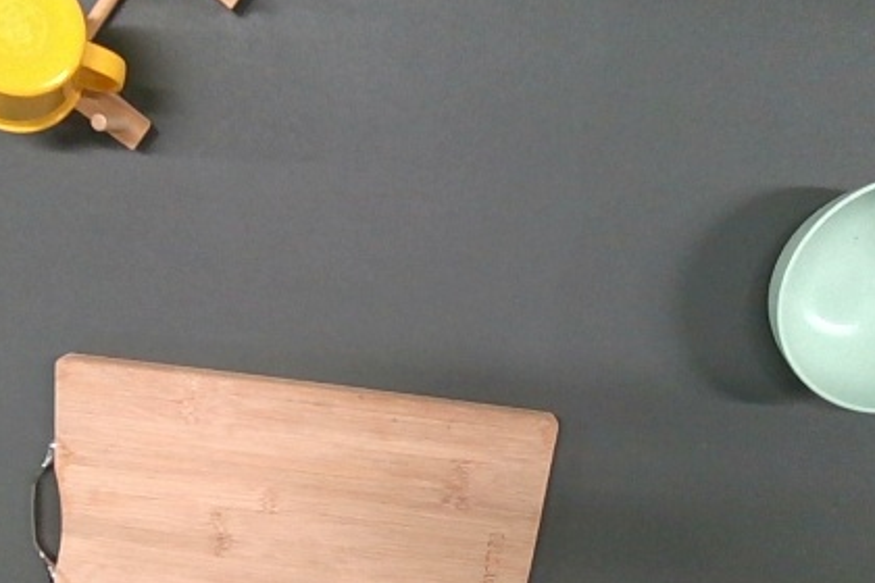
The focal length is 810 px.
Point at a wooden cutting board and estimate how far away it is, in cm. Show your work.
Location: (276, 538)
Edges: (63, 511), (528, 570)
Apparent size = √((528 − 63)² + (570 − 511)²) = 469 px
True size ≈ 32.3 cm
Depth = focal length × true size ÷ apparent size = 810 × 32.3 ÷ 469 = 55.8 cm
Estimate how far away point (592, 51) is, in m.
0.467
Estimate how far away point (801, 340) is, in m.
0.482
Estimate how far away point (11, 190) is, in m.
0.513
